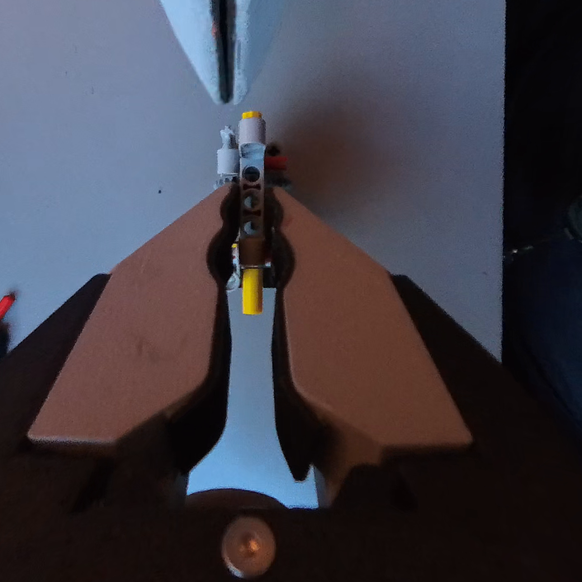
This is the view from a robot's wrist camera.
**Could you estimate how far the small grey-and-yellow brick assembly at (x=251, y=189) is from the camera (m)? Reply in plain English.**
The distance between the lens and the small grey-and-yellow brick assembly at (x=251, y=189) is 0.128 m.

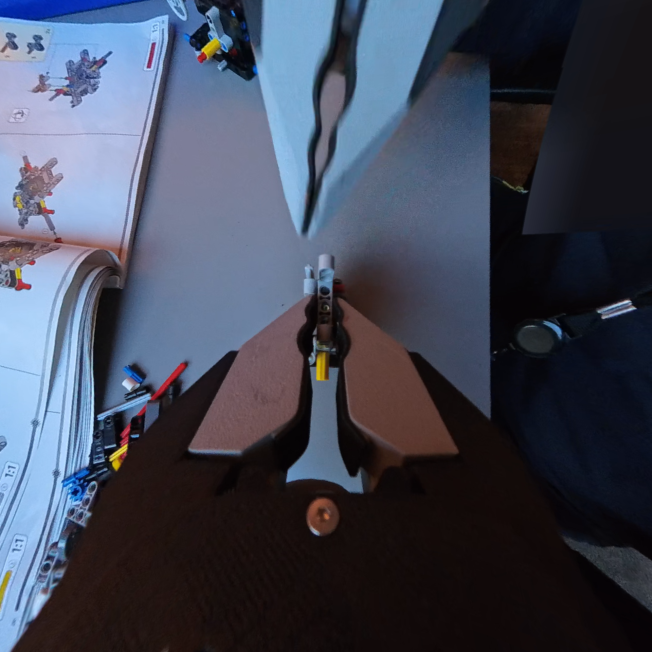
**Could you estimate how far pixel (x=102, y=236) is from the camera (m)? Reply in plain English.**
The distance between the lens and pixel (x=102, y=236) is 0.222 m.

